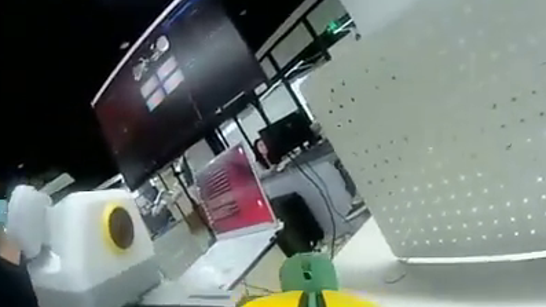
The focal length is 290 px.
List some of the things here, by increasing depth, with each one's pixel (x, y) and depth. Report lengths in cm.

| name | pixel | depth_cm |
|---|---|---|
| laptop | [234, 201] | 83.0 |
| black office chair | [301, 231] | 265.2 |
| black computer monitor | [290, 132] | 315.1 |

